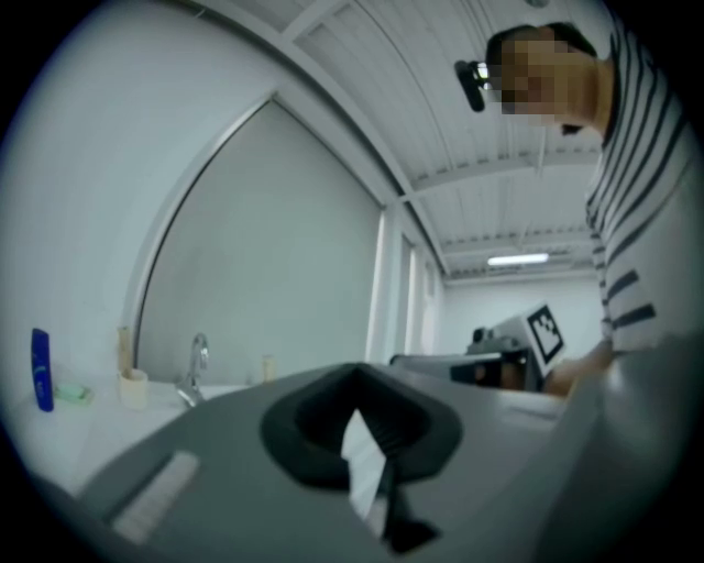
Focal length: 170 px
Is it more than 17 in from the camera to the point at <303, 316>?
Yep
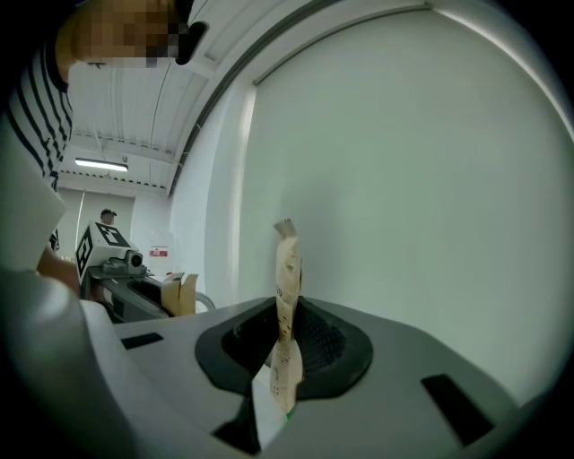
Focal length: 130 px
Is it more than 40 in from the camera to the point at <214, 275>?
Nope
